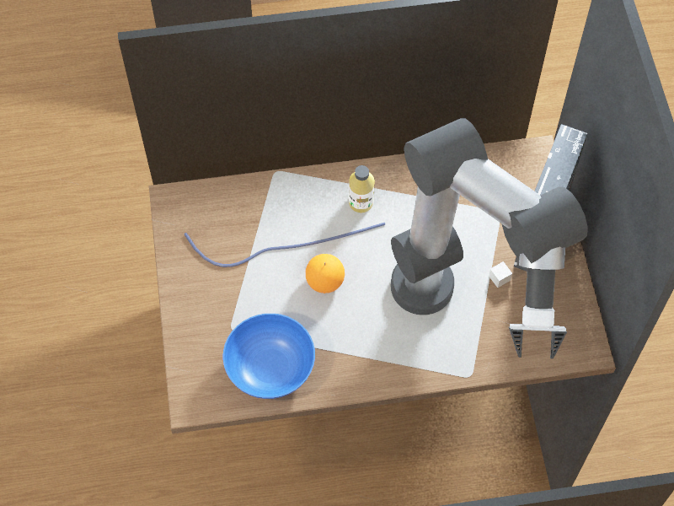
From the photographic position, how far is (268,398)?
2.512m

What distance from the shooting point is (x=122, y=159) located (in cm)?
392.8

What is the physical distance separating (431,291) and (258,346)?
374 mm

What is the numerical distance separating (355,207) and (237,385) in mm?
496

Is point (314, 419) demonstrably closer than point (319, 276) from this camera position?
No

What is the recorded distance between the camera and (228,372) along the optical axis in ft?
8.339

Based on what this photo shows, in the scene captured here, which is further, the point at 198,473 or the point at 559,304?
the point at 198,473

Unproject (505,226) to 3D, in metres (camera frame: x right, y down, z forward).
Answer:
(0.291, -0.046, 2.208)

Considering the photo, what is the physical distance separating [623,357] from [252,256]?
79.9cm

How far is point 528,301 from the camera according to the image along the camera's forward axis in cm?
219.7

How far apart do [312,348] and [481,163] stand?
593 millimetres

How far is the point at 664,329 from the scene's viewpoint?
3655 millimetres

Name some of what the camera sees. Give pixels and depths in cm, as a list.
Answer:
- bowl [269,356]: 260.8 cm
- cube [500,274]: 266.6 cm

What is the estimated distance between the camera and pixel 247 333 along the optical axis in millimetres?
2604

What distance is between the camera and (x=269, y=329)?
261.4 centimetres

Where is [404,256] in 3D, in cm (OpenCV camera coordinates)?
(13.3, 0.7, 250.5)

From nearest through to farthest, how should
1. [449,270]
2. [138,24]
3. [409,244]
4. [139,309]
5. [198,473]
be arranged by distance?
[409,244] < [449,270] < [198,473] < [139,309] < [138,24]

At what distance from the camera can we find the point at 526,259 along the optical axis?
7.138ft
